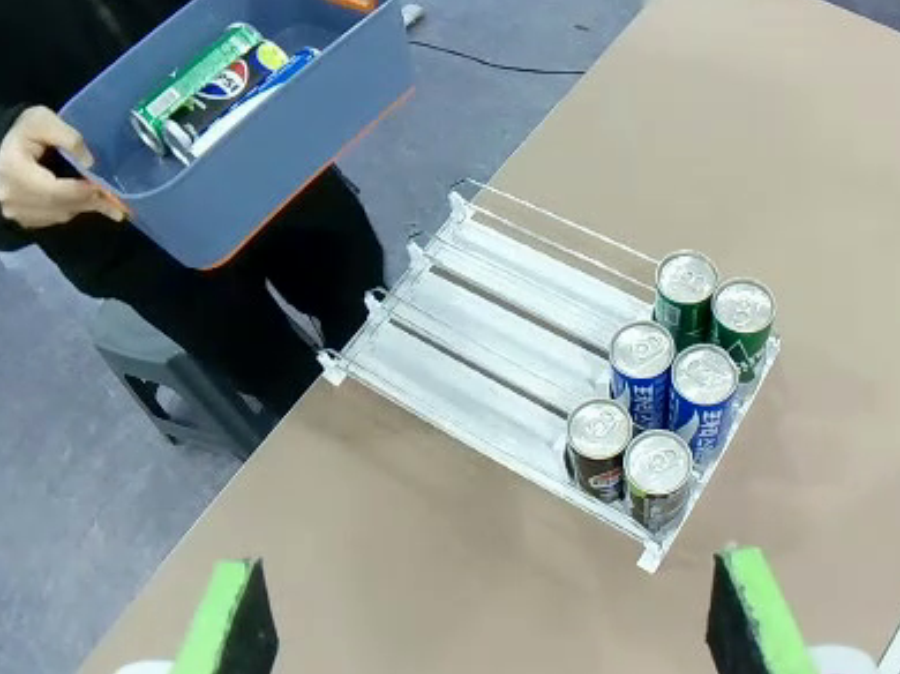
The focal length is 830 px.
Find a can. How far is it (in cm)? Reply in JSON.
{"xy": [702, 386], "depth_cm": 61.5}
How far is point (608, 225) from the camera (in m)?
0.875
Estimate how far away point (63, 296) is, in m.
2.122
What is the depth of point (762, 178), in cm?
87.5
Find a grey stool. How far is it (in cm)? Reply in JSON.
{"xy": [144, 356], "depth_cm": 146.8}
